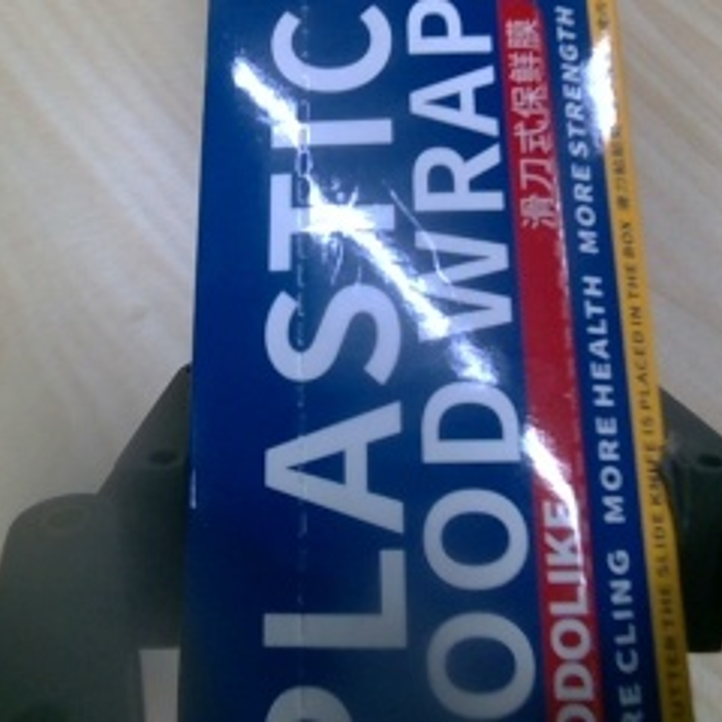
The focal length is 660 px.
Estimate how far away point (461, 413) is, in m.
0.060
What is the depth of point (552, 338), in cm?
6.2
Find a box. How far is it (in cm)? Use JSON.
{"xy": [431, 570], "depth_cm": 5.8}
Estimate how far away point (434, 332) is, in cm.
6.2
